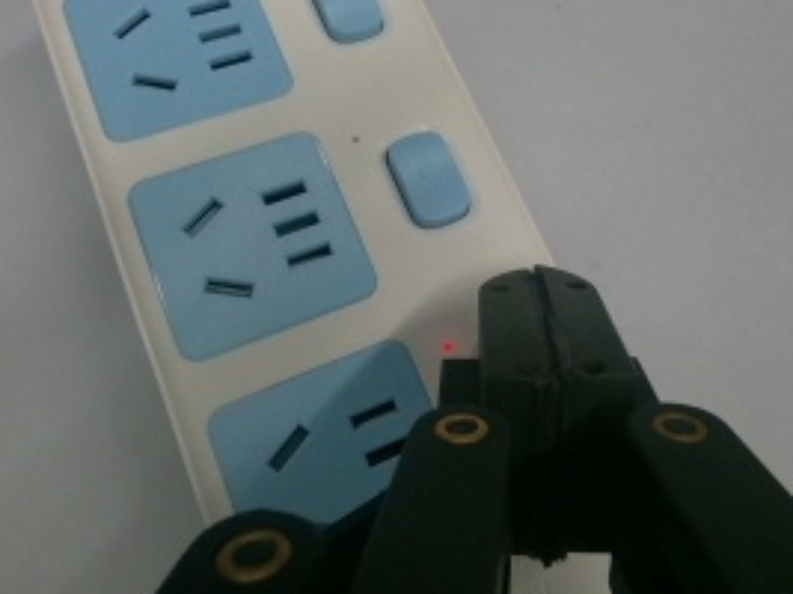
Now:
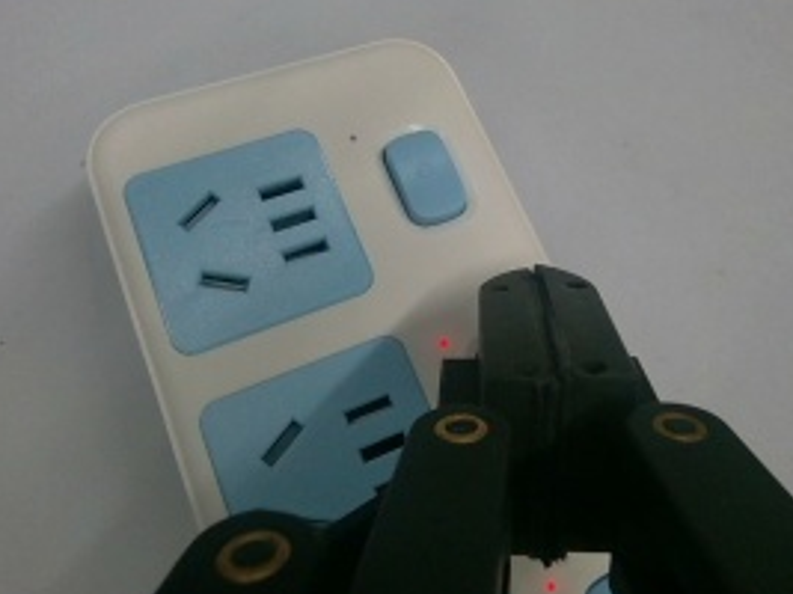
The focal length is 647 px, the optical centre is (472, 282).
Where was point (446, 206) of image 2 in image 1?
[365, 27]
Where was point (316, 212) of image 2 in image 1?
[242, 29]
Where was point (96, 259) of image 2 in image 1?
[51, 100]
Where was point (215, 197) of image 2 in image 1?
[148, 13]
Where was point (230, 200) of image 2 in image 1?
[161, 16]
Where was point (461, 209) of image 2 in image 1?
[379, 31]
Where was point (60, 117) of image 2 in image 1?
out of view
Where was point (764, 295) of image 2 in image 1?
[689, 146]
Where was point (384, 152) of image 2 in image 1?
out of view
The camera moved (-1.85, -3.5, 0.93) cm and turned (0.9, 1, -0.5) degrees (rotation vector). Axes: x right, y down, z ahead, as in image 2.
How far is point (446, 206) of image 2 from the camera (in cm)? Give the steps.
In image 1: (365, 27)
Lens distortion: small
With the camera's turn undone = (365, 27) rotated by (-0.9, -1, 0.5) degrees = (356, 37)
Disparity in y = 37 - 206 = -169 px
Pixels from centre = 37 - 282 = -245 px
Depth = (focal length × move down - pixels from centre × move ahead) / disparity = (647 × (-3.5) - (-245) × 0.93) / (-169) = (-2264.5 - (-227.85)) / (-169) = -2036.65 / (-169) = 12.1 cm
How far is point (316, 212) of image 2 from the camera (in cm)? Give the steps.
In image 1: (242, 29)
Lens distortion: small
With the camera's turn undone = (242, 29) rotated by (-0.9, -1, 0.5) degrees = (233, 37)
Disparity in y = 37 - 212 = -175 px
Pixels from centre = 37 - 282 = -245 px
Depth = (focal length × move down - pixels from centre × move ahead) / disparity = (647 × (-3.5) - (-245) × 0.93) / (-175) = (-2264.5 - (-227.85)) / (-175) = -2036.65 / (-175) = 11.6 cm
